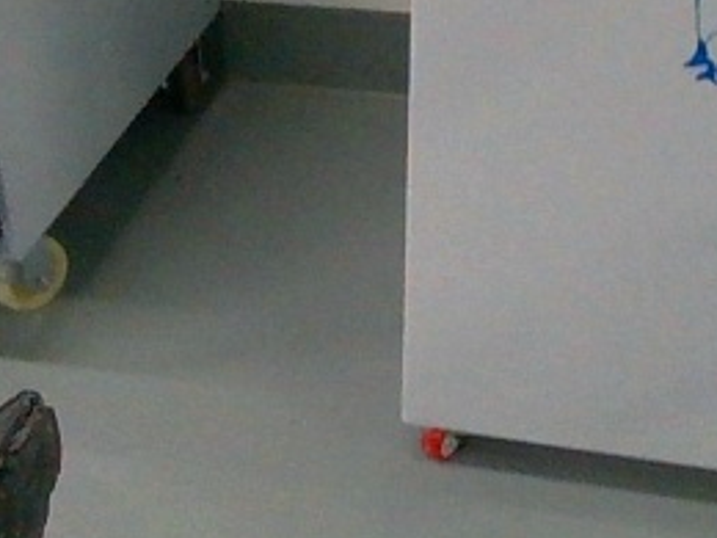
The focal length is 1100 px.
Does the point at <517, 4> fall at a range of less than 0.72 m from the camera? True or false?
true

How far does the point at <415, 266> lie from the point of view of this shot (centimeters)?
~63.5 cm

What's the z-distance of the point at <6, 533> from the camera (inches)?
~3.6 in

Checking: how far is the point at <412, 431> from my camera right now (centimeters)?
~89.5 cm

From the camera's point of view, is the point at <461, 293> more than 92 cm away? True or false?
false

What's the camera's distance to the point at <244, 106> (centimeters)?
~145.3 cm

